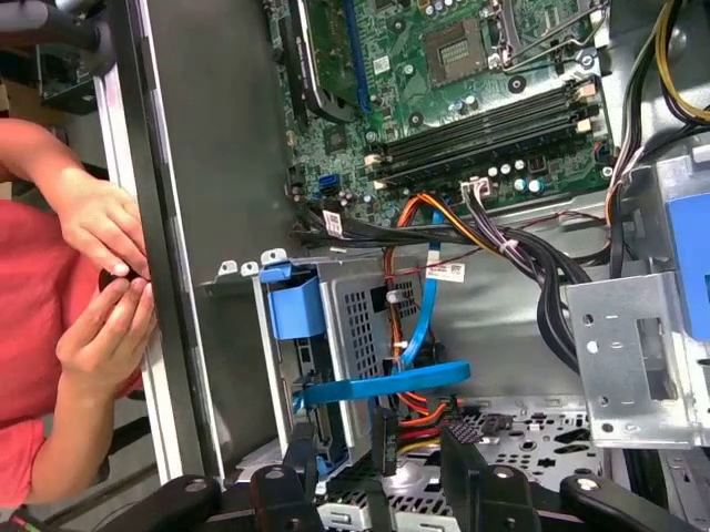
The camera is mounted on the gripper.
* **point (460, 167) distance to camera (cm):** 31.1
* **closer: the bracket at (355, 327) or point (494, 289):** bracket at (355, 327)
* **distance between the bracket at (355, 327) and point (83, 87) (cm):** 204.8
